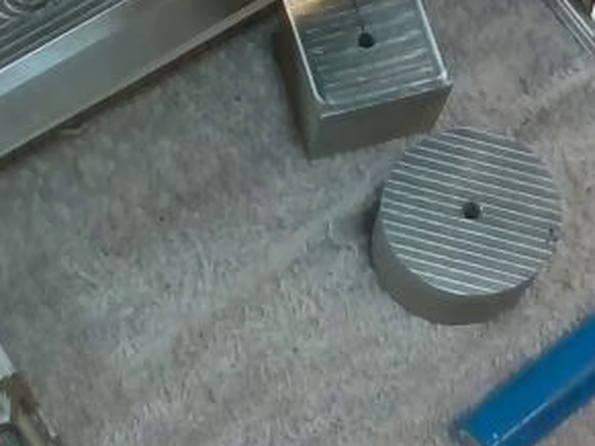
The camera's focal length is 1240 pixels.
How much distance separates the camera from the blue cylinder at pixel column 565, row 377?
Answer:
Around 13.6 in.
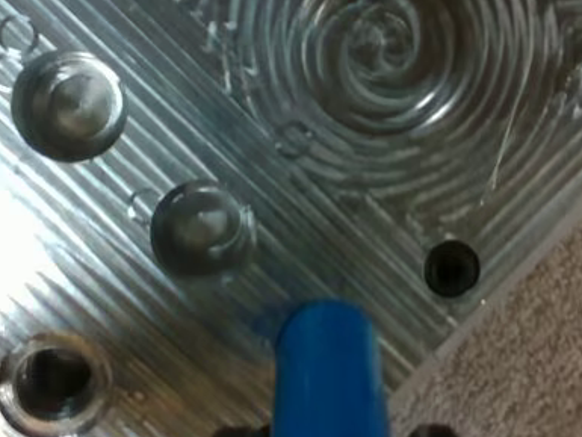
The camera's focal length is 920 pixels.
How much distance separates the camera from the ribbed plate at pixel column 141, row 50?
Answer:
Around 6.1 in.
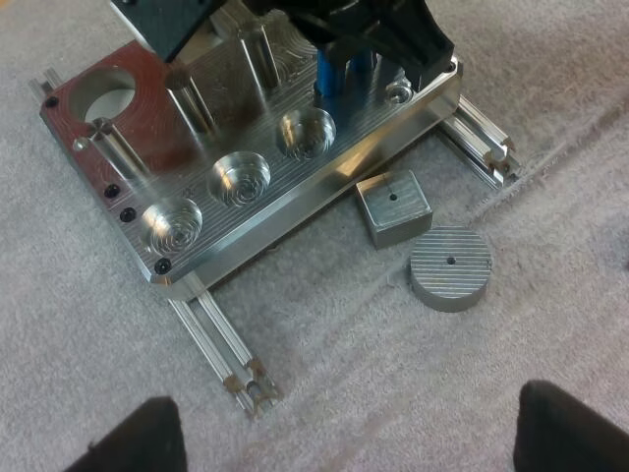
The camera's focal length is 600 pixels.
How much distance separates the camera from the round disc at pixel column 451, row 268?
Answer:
Around 14.6 in.
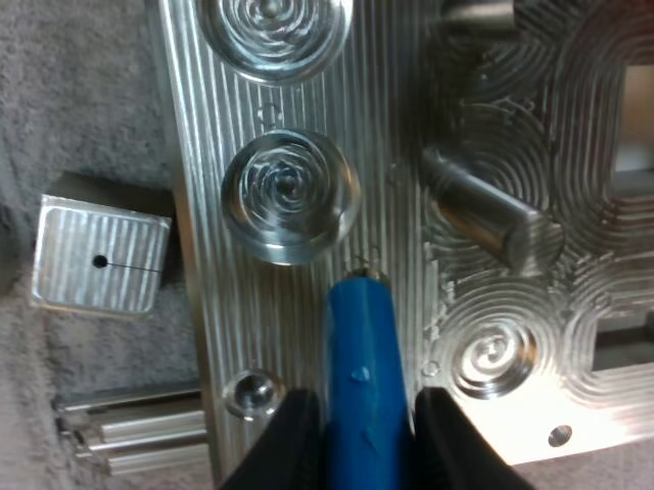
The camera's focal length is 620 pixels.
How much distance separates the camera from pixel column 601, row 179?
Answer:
Around 7.8 in.
